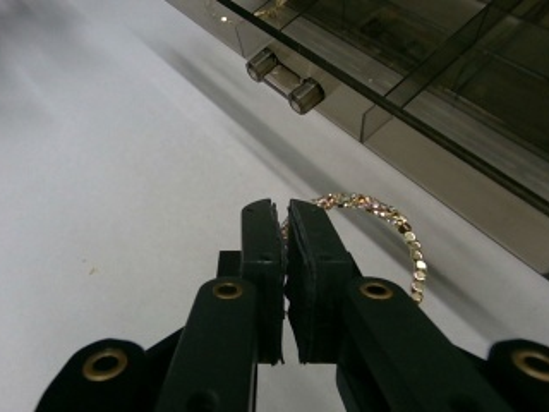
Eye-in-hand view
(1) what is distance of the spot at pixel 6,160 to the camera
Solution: about 20.4cm
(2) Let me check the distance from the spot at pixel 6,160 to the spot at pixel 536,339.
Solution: about 26.7cm
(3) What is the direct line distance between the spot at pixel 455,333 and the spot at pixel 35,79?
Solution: about 27.6cm
